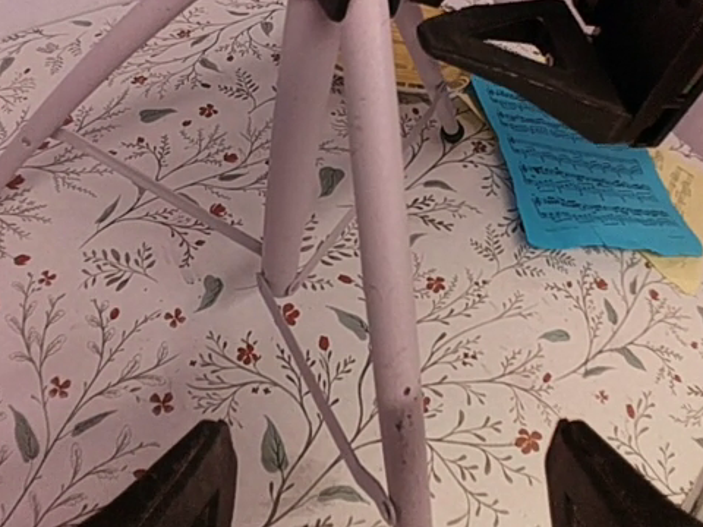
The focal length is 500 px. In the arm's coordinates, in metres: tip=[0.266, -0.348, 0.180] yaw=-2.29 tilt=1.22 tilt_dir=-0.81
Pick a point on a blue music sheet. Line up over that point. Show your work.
Blue music sheet: at (585, 193)
Spot straight below the gripper: (306, 526)
Offset right in the picture ≈ 0.224 m
Offset up in the picture ≈ 0.276 m
Picture right, in the arm's axes = (cos(yaw), sin(yaw)) = (cos(-2.29), sin(-2.29)) = (-0.659, -0.752)
Picture up, in the arm's axes = (-sin(yaw), cos(yaw)) = (0.752, -0.659)
Move = offset right · picture right + offset up · picture up = 0.224 · (-0.659, -0.752) + 0.276 · (0.752, -0.659) = (0.060, -0.350) m
Goal = tip + move = (0.266, -0.348) + (0.060, -0.350) = (0.326, -0.698) m
Length of the move = √(0.060² + (-0.350)²) = 0.355 m
Lined up already (within 0.02 m)? 0.355 ≥ 0.02, so no
